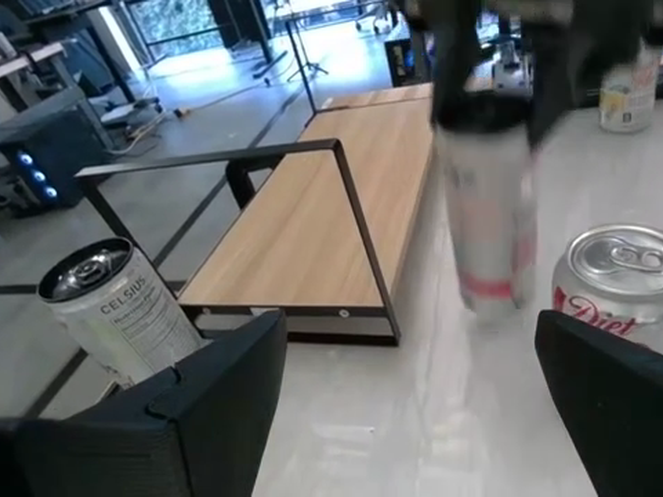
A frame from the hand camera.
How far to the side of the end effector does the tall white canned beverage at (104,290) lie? 15.6 centimeters left.
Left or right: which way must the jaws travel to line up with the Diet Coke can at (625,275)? Right.
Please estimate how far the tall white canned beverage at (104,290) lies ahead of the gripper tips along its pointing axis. 12.5 centimeters.
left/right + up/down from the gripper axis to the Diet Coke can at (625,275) 11.0 centimeters right and 2.6 centimeters down.
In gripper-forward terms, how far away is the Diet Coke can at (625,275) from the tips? 9.9 centimeters.
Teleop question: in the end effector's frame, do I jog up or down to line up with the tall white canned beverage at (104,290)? Down.
